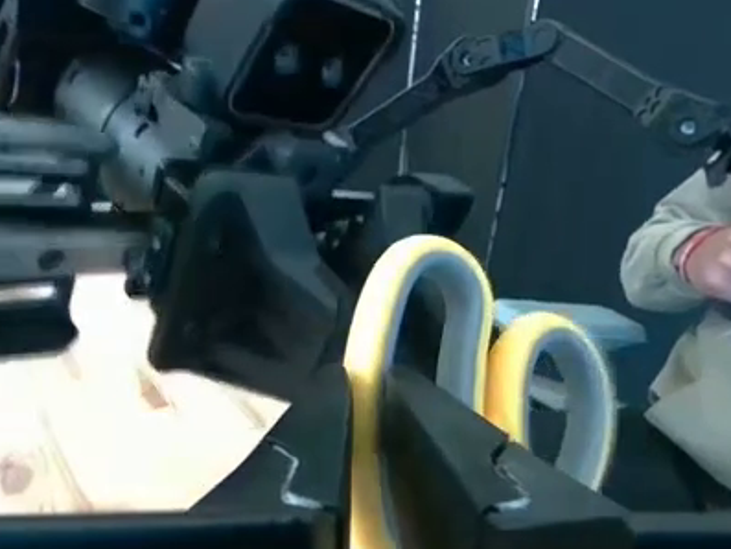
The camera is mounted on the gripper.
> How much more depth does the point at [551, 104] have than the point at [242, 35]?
~200 cm
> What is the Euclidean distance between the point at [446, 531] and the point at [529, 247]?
~233 cm
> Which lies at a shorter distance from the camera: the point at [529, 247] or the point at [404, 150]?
the point at [529, 247]
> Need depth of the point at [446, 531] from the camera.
~7 cm
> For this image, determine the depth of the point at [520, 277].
~236 cm
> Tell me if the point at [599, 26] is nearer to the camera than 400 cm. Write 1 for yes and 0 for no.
1
